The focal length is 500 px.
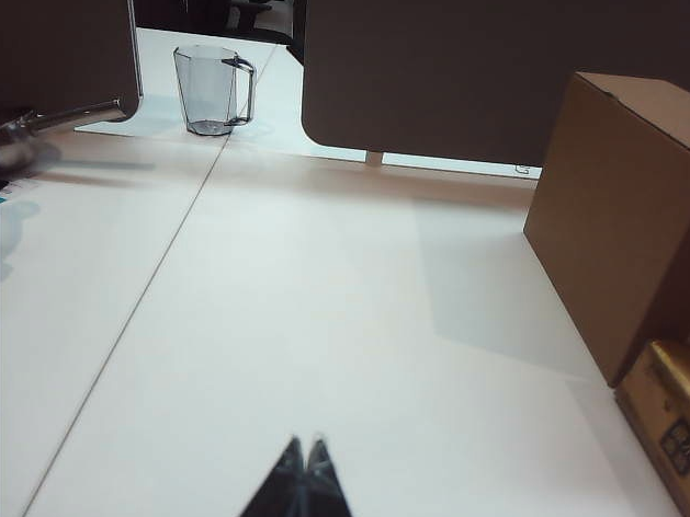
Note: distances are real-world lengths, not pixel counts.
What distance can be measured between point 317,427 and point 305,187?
13.63 inches

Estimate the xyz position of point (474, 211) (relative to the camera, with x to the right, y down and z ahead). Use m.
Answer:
(0.154, -0.055, 0.589)

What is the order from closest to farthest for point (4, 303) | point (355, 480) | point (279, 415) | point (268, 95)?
1. point (355, 480)
2. point (279, 415)
3. point (4, 303)
4. point (268, 95)

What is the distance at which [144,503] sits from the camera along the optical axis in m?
0.258

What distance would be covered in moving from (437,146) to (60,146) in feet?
1.543

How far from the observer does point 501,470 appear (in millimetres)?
295

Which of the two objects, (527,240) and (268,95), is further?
(268,95)

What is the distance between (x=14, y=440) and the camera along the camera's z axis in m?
0.281

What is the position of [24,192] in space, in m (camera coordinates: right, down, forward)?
(-0.325, -0.067, 0.515)

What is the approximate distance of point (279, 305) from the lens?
404 mm

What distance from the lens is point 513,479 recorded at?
0.290 meters

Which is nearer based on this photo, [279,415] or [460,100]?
[279,415]

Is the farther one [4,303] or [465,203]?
[465,203]

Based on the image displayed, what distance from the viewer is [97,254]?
438 mm

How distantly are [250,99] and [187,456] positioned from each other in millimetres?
532

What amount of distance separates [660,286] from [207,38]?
3.970 ft

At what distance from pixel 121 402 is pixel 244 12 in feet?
10.073

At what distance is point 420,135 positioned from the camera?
64.5 cm

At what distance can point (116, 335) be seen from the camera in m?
0.357

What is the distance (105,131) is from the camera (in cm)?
67.4

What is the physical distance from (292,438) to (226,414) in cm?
4.4

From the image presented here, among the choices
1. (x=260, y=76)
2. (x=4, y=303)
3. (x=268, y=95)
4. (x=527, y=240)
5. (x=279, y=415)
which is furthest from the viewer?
(x=260, y=76)

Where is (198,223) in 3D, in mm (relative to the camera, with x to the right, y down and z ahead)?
(-146, -34, 497)
